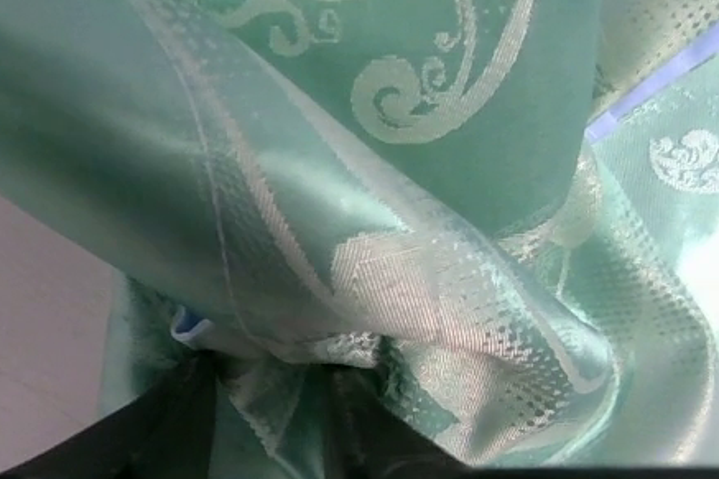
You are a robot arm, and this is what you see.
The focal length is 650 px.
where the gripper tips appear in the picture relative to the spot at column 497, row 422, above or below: Above.
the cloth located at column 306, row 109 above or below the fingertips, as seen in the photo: Above.
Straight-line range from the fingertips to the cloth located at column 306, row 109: 8 cm.
